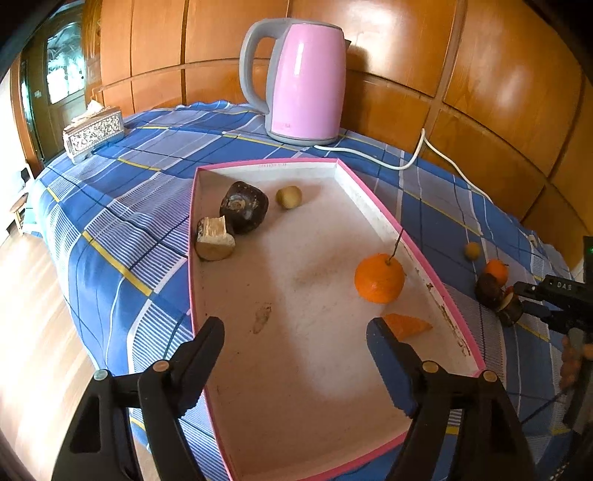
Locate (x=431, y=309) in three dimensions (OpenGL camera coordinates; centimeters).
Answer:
(11.9, -4.5, -16.8)

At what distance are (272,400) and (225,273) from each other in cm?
10.5

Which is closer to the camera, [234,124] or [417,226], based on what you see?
[417,226]

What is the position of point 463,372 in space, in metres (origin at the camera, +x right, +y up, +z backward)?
(0.136, -0.092, -0.128)

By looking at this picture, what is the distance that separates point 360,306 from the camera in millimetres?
175

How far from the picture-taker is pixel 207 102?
22.78 inches

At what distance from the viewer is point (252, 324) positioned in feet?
0.512

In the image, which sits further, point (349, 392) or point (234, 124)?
point (234, 124)

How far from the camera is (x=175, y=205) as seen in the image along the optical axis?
0.766 ft

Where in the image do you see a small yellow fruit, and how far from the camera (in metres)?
(288,197), 0.230 metres

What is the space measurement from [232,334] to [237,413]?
0.056m

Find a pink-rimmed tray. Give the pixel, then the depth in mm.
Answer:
(374, 207), 233 mm

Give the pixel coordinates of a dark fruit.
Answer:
(244, 207)

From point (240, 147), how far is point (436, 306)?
366mm

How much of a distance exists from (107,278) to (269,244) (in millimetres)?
166

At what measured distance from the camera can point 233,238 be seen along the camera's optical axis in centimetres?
17.8

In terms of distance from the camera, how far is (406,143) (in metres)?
0.451

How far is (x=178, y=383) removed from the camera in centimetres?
6.1

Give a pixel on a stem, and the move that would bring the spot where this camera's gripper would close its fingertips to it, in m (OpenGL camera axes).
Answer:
(389, 260), offset (0.072, 0.033, -0.033)

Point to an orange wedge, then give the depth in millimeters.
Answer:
[407, 325], 150 millimeters

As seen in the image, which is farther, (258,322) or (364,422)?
(258,322)

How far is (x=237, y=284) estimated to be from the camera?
0.176 m

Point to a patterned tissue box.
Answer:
[92,131]
